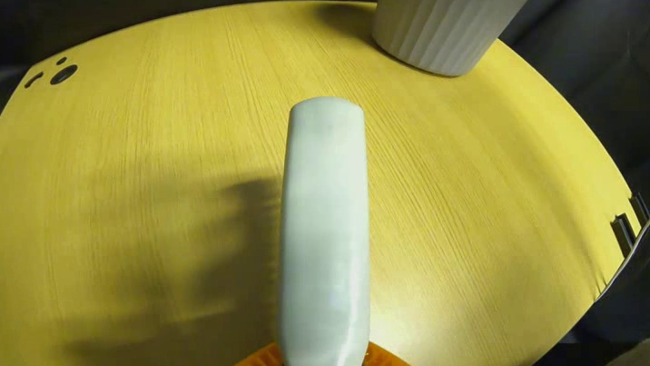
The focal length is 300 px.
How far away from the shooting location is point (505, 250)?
0.21 m

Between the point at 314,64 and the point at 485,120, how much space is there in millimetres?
206

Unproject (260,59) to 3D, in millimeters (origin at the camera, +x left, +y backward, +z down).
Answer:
(68, -283, -153)

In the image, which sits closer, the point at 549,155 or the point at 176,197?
the point at 176,197

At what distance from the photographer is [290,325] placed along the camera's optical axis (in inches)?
3.62

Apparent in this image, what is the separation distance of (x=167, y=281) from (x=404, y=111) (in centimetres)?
26.2

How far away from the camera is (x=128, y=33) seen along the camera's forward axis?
29.8 cm

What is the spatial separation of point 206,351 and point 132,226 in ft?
0.35

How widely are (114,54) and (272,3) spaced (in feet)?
0.84

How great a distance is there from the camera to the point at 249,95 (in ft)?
0.82

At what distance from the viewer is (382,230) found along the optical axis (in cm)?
19.9

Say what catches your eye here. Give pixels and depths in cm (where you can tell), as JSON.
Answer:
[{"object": "yellow table", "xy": [120, 196], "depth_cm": 17.6}, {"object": "bin", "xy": [451, 1]}, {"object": "white broom", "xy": [324, 242], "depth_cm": 10.4}]

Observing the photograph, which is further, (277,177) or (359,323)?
(277,177)

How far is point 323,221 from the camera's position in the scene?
0.11m

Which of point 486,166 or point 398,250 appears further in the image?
point 486,166

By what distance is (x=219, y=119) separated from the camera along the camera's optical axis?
0.752 feet

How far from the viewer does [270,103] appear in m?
0.25

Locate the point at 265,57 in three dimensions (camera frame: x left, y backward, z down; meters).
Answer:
(0.063, -0.286, -0.157)
